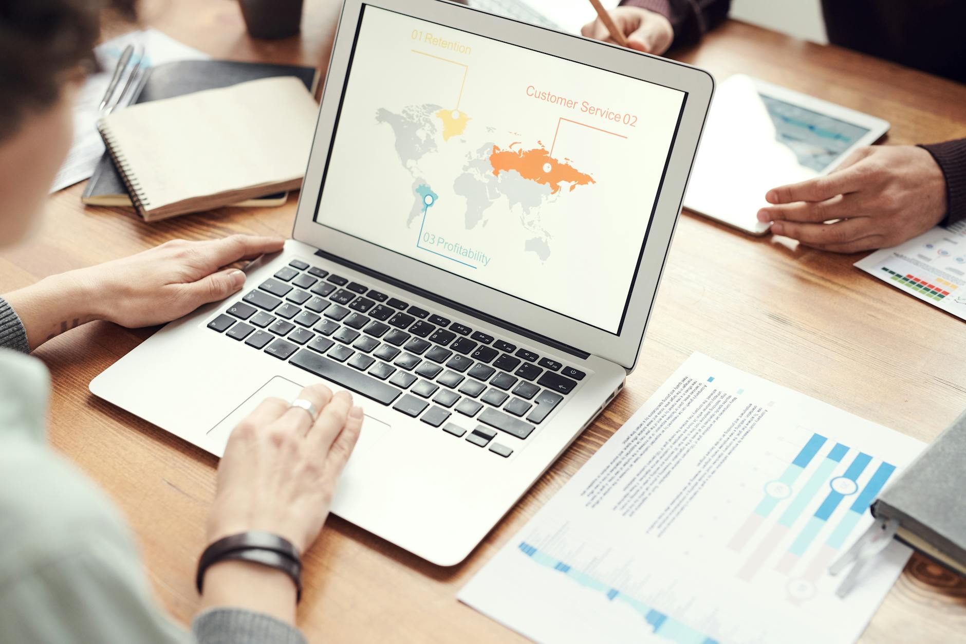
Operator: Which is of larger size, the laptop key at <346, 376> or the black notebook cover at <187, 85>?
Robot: The black notebook cover
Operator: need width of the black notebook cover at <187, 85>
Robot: 15.8 centimetres
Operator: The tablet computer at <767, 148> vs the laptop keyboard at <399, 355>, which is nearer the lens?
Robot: The laptop keyboard
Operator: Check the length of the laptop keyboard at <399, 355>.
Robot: 24.4 centimetres
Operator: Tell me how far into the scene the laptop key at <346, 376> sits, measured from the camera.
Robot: 90.4 centimetres
